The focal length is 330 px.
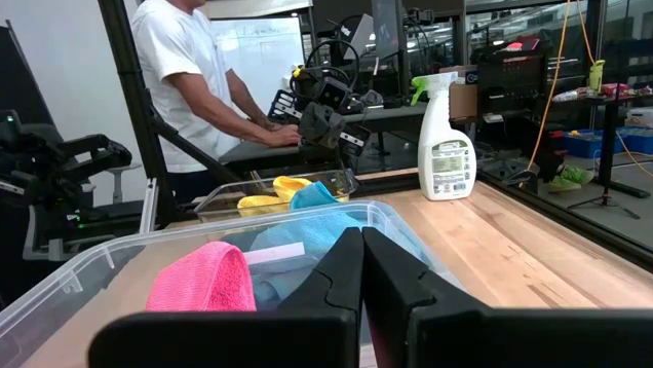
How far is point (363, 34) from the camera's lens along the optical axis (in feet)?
11.236

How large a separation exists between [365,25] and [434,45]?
2.627ft

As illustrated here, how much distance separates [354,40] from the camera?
346.0 centimetres

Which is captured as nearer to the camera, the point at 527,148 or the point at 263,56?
the point at 527,148

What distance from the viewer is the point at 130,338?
0.117 feet

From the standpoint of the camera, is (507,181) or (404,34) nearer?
(507,181)

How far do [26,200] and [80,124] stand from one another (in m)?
2.564

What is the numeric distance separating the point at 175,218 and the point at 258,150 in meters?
0.527

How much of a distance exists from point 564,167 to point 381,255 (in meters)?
3.829

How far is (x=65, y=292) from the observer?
0.745 ft

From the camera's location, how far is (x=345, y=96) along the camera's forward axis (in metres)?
0.610

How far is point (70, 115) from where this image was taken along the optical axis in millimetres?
2698

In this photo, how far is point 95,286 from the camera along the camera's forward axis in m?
0.257

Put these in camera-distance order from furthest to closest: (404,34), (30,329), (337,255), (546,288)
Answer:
(404,34) → (546,288) → (30,329) → (337,255)

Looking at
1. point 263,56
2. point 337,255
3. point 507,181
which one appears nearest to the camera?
point 337,255

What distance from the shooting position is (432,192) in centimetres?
68.9

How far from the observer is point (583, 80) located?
2.779m

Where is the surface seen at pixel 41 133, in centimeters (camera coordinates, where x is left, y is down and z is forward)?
(62.3, -11.1, 73.1)

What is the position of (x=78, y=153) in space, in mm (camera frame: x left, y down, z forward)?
(595, -73, 801)

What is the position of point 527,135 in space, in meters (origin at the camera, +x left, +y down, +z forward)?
(-1.634, -0.397, 2.669)

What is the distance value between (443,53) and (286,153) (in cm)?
310.7

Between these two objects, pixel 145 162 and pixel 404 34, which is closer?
pixel 145 162

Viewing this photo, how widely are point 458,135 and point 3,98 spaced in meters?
2.861
